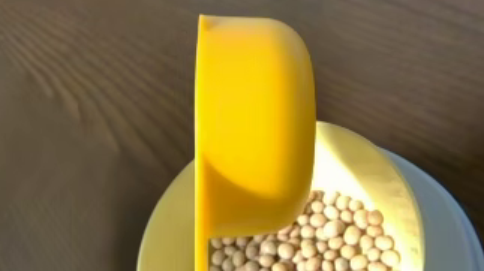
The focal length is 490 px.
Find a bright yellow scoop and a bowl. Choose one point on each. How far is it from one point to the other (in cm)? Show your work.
Bright yellow scoop: pixel (252, 69), depth ~ 10.6 cm
Bowl: pixel (355, 172), depth ~ 20.6 cm
Gap in the image plane ~ 6.0 cm
Depth gap = 20.6 - 10.6 = 10.0 cm
Distance = sqrt(gap in the image plane**2 + depth gap**2) = sqrt(6.0**2 + 10.0**2) = 11.7 cm
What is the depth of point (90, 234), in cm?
36.2
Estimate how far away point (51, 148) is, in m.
0.44
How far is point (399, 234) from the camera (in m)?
0.20
